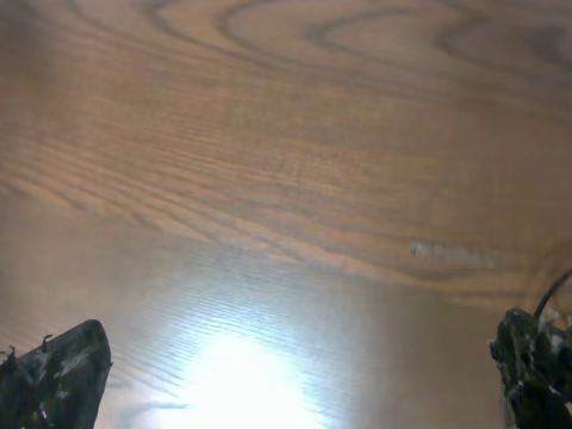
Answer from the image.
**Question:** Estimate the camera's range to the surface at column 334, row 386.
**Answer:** 40.2 cm.

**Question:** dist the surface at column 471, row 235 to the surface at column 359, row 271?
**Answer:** 11.7 cm.

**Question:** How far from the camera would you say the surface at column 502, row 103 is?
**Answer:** 38.1 cm.

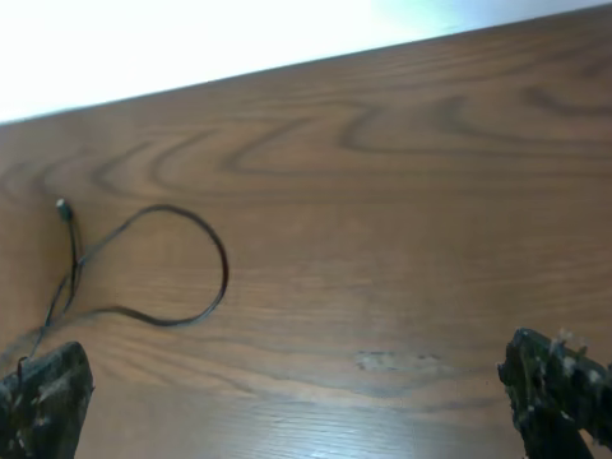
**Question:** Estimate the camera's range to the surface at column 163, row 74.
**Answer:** 47.6 cm.

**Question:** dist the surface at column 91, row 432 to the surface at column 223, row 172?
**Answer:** 34.1 cm.

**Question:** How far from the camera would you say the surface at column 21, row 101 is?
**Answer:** 54.3 cm.

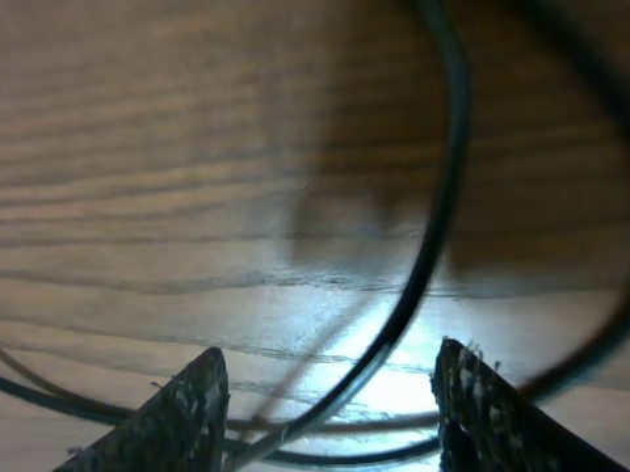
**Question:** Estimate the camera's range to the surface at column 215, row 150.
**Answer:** 12.1 cm.

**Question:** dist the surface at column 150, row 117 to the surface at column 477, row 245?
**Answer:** 9.8 cm.

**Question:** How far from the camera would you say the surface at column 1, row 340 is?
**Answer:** 16.6 cm.

